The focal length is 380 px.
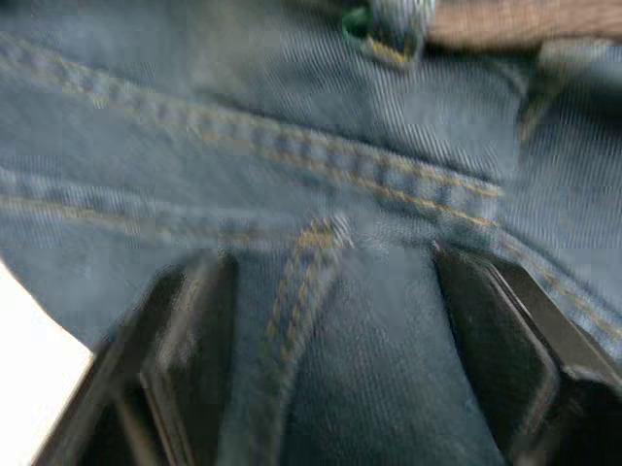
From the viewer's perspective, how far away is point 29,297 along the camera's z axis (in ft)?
0.334

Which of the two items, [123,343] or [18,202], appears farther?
[18,202]

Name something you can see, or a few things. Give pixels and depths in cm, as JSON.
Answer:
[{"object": "denim shorts", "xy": [322, 146], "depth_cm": 10.1}]

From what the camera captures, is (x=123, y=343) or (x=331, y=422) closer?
(x=123, y=343)

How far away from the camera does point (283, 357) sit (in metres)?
0.091

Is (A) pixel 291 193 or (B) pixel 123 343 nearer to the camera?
(B) pixel 123 343

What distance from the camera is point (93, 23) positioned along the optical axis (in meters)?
0.119

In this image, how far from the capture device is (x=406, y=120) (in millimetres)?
95

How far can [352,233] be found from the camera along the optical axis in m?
0.097

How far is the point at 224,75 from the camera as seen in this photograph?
0.361 feet

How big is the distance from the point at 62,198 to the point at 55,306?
3.1 cm

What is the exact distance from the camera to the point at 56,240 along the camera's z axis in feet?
0.354

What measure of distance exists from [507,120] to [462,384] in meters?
0.067

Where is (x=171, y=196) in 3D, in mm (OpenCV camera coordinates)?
(-40, -9, 109)

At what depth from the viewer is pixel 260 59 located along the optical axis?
0.105m

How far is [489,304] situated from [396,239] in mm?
29

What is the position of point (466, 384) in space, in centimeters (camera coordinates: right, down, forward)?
(3.5, 3.5, 8.3)

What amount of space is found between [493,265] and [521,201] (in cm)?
2.9
